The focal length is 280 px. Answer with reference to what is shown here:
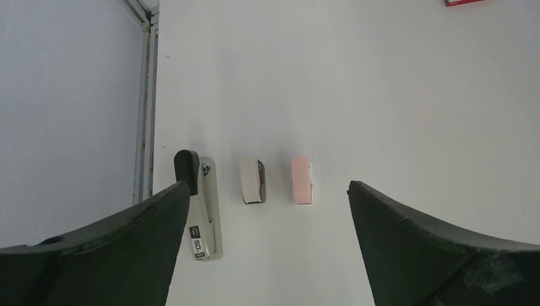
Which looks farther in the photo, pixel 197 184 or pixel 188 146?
pixel 188 146

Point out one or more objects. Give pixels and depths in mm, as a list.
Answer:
- short beige stapler (253, 182): 364 mm
- short pink stapler (302, 180): 347 mm
- long beige stapler (206, 217): 363 mm

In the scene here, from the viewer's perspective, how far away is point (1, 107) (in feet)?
0.976

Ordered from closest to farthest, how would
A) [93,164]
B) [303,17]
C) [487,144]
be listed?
[487,144]
[93,164]
[303,17]

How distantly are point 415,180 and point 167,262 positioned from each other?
0.330 meters

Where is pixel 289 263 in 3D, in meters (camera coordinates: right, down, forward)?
(0.022, 0.138, 0.351)

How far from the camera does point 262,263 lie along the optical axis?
1.174 ft

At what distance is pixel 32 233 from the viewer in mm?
303

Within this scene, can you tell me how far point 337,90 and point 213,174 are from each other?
8.96 inches

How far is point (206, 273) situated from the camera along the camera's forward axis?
368 mm

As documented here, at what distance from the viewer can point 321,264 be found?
0.343 meters

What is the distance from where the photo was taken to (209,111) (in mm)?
460

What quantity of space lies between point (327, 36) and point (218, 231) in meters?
0.359

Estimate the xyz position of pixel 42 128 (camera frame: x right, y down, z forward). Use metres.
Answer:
(-0.285, -0.034, 0.338)

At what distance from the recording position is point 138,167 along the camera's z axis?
1.555 feet

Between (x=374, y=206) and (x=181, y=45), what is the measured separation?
1.712 ft

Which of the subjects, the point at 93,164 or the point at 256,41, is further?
the point at 256,41

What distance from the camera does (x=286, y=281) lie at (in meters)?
0.344
